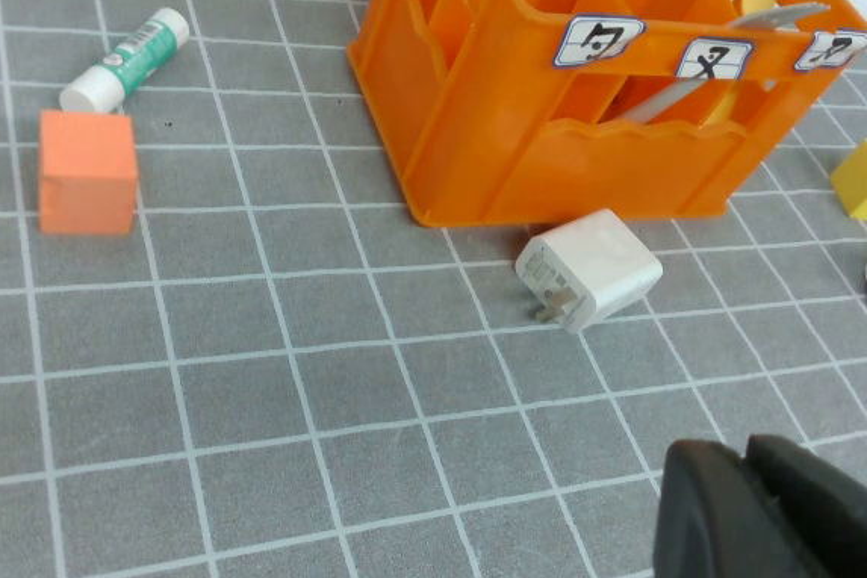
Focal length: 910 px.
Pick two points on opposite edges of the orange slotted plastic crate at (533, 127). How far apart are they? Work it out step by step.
Physical size ≈ 21.2 cm
Edges: (351, 62), (795, 62)
Apparent size = 795 - 351 = 444 px
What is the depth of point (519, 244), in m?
0.445
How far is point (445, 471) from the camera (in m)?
0.353
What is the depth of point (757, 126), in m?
0.442
